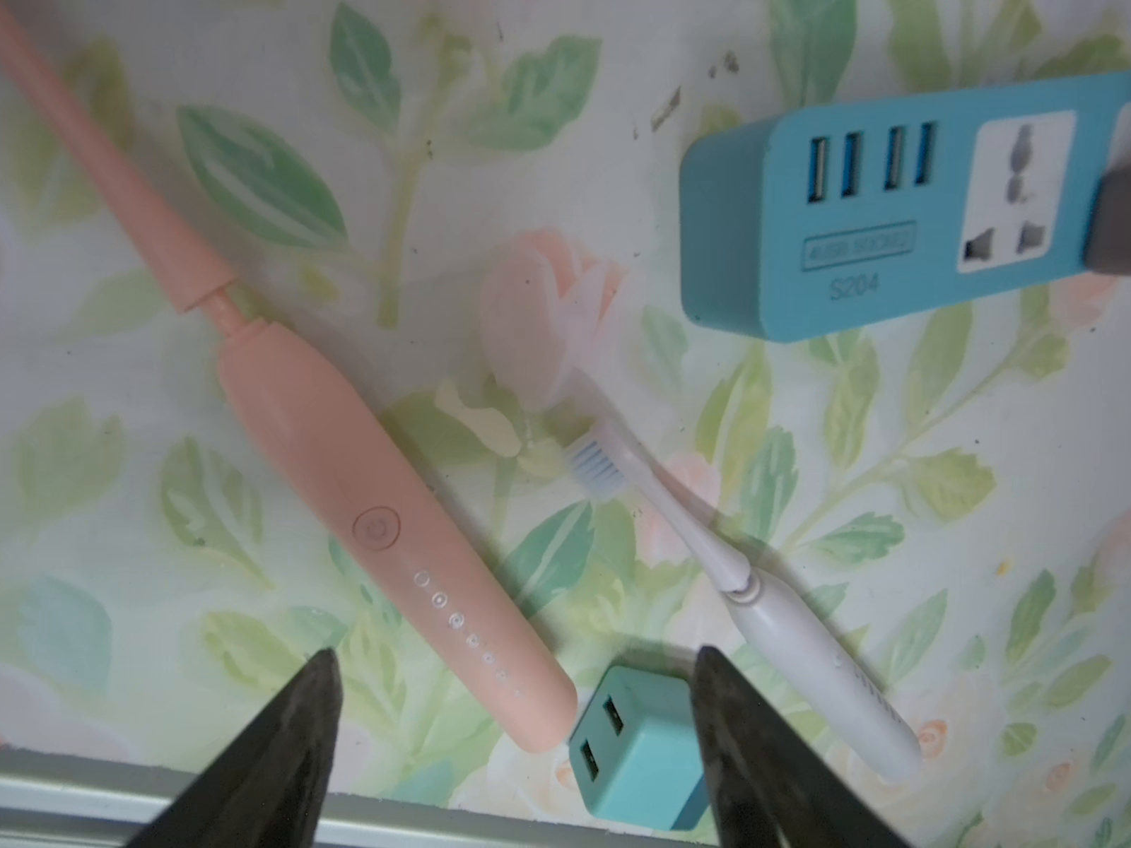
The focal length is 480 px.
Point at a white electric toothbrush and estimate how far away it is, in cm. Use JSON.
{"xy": [813, 661], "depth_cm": 16.8}
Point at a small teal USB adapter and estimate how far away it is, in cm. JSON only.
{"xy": [636, 740], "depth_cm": 15.5}
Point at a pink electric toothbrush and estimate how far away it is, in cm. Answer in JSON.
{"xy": [357, 470], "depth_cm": 10.8}
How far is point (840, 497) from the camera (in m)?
0.182
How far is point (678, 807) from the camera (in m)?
0.166
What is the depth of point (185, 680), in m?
0.132
